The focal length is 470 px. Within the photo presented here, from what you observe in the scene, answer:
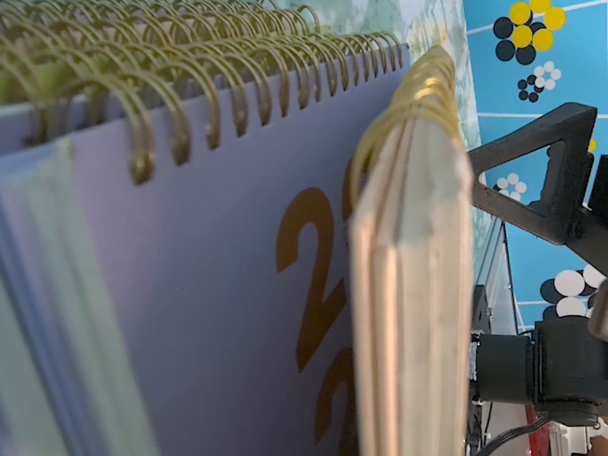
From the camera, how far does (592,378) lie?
1.246ft

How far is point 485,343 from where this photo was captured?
46.1cm

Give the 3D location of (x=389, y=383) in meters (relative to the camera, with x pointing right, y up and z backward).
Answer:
(0.010, -0.017, -0.054)

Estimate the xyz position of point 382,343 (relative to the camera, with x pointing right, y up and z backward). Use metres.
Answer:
(0.009, -0.012, -0.053)

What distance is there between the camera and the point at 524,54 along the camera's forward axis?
612mm

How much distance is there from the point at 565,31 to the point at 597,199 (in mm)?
481

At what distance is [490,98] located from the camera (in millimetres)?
659

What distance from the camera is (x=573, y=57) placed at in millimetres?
582

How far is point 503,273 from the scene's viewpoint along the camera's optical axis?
69.8cm

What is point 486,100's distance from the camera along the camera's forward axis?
663 mm

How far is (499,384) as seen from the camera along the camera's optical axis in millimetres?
438

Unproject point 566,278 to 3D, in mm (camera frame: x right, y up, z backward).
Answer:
(440, -80, -722)

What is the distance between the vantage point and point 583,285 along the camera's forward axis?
710mm
